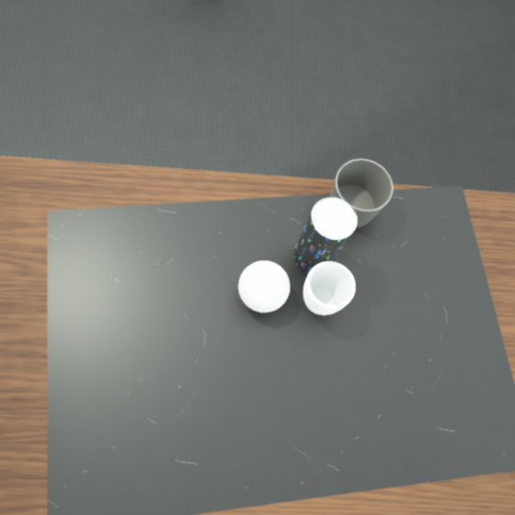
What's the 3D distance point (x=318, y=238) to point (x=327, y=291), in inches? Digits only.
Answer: 4.8
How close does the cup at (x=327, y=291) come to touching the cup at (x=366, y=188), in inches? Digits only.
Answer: 3.2
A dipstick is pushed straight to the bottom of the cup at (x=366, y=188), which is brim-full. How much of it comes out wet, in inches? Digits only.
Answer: 2.4
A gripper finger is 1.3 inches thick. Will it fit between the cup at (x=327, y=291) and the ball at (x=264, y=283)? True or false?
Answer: False
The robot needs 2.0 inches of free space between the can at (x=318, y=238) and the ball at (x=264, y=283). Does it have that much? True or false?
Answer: False
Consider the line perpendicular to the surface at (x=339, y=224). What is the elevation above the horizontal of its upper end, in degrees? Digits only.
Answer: 90
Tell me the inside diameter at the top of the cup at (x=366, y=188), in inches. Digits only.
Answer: 2.9
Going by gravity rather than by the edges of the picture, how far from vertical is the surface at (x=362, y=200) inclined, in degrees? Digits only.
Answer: 90
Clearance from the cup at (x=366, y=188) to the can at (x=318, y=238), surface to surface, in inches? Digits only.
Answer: 1.4
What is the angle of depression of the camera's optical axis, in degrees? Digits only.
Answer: 68
